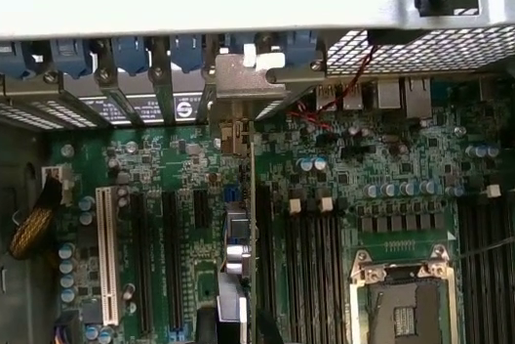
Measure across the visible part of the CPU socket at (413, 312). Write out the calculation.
True size ≈ 7.5 cm
Edge pixels: (351, 317), (456, 310)
Size in the image = √((456 − 351)² + (317 − 310)²) = 105 px
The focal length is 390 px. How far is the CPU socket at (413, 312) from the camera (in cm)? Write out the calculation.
Distance = focal length × true size ÷ size in the image = 390 × 7.5 ÷ 105 = 27.9 cm
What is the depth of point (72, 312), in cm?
24.5
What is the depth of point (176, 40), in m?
0.132
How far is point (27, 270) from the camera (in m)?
0.220
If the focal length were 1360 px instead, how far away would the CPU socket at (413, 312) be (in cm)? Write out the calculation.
Distance = focal length × true size ÷ size in the image = 1360 × 7.5 ÷ 105 = 97.1 cm
